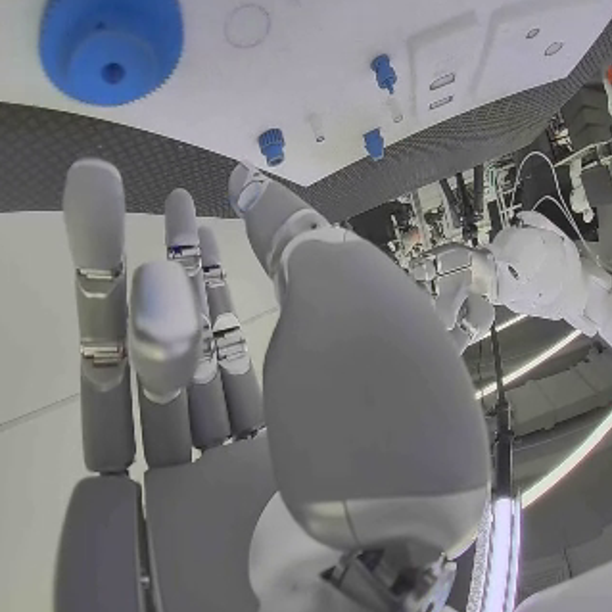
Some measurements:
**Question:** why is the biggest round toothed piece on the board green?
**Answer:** it's not green, it's blue

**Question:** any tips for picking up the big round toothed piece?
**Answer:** grip it by opposite sides of its rim and lift it straight up without tilting.

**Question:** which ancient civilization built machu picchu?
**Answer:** the inca

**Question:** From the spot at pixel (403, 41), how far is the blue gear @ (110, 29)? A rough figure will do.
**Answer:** 168 mm

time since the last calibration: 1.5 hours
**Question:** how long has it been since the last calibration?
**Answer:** 1.5 hours

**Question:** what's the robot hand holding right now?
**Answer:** nothing, it looks empty

